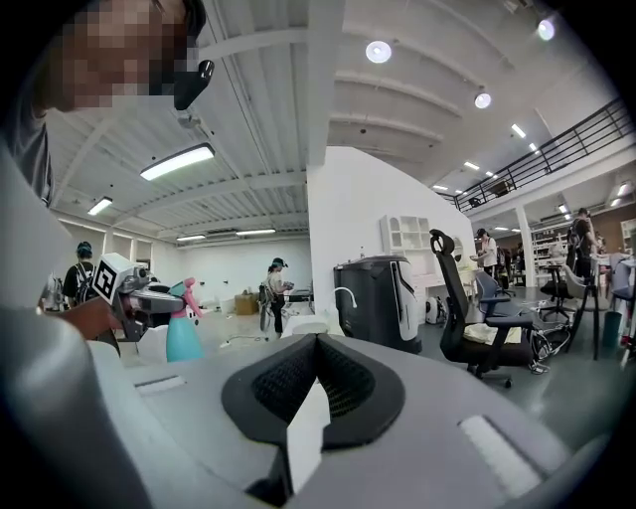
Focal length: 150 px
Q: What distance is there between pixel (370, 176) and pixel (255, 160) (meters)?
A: 2.283 m
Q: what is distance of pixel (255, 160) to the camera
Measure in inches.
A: 75.8 in
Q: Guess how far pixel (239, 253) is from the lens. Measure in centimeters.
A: 497.8 cm
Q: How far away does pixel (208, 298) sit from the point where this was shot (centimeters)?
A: 478.7 cm
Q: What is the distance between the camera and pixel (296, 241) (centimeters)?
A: 512.6 cm
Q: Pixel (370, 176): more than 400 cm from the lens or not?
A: nope
